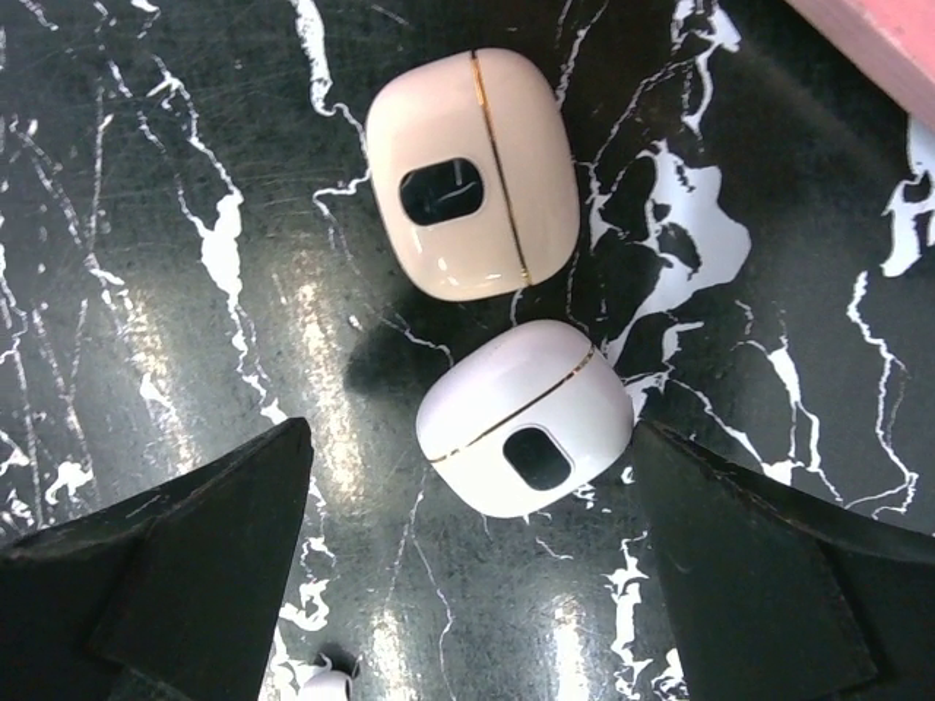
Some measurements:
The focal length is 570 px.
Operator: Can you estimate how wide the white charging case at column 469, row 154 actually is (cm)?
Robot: 4.4
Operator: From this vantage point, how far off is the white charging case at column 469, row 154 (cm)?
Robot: 12.1
